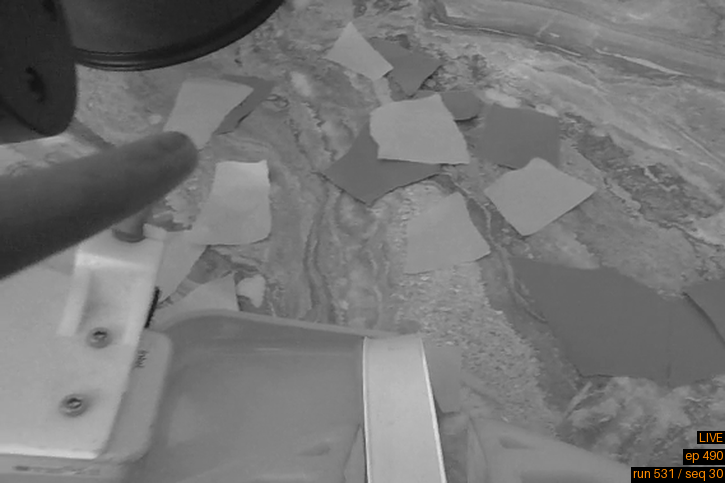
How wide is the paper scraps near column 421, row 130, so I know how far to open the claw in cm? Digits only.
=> 6.2
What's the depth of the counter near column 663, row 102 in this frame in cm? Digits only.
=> 35.2
